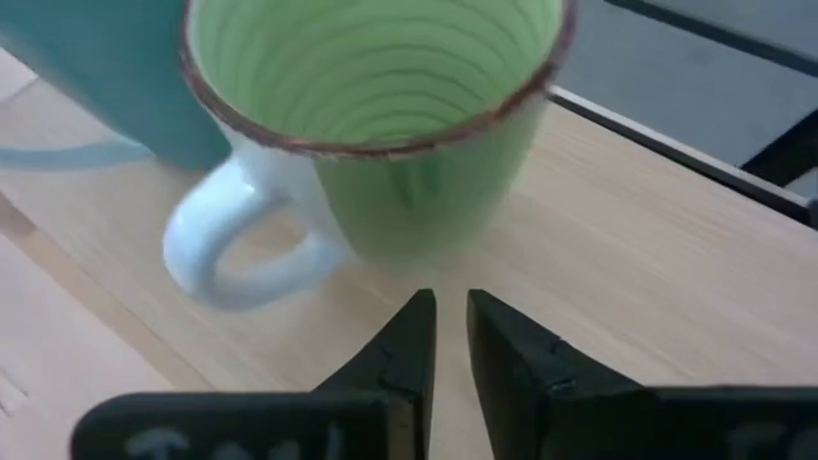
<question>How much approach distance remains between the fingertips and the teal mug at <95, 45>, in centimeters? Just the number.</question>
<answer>3.8</answer>
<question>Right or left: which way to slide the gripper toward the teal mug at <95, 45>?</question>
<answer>left</answer>
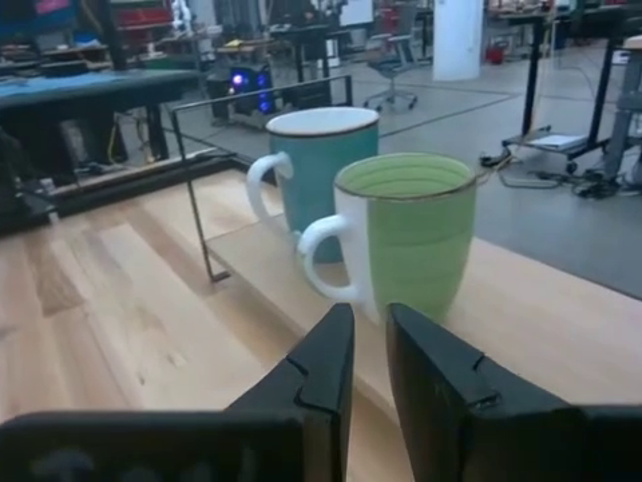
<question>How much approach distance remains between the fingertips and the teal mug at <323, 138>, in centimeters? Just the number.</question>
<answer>23.6</answer>
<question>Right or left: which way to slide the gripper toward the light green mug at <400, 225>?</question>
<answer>right</answer>
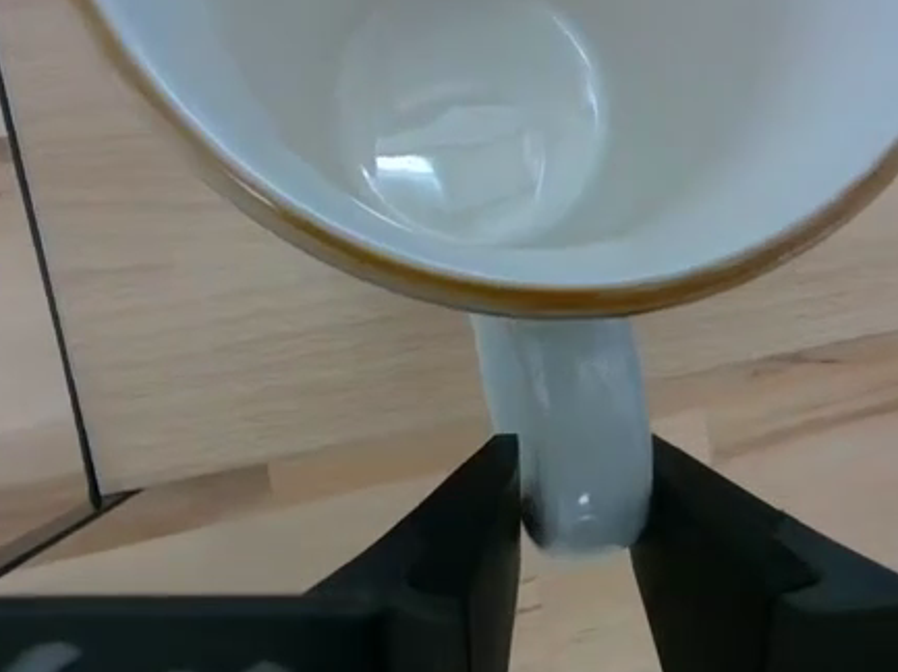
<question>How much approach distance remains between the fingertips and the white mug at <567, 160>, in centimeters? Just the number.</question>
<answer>2.7</answer>
